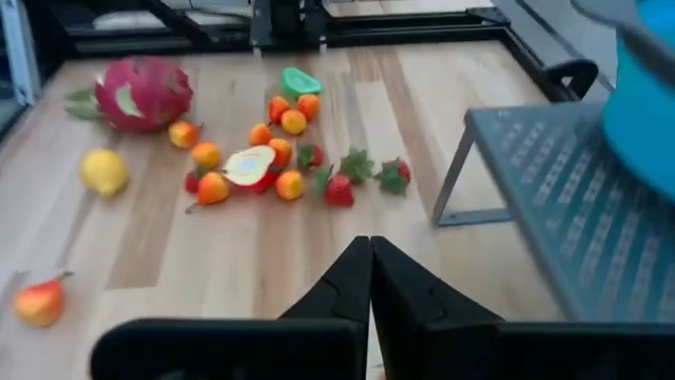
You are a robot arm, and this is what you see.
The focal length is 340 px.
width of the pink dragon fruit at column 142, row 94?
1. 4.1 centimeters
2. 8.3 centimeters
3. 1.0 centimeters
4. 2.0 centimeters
2.
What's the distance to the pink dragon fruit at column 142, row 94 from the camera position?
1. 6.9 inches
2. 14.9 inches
2.
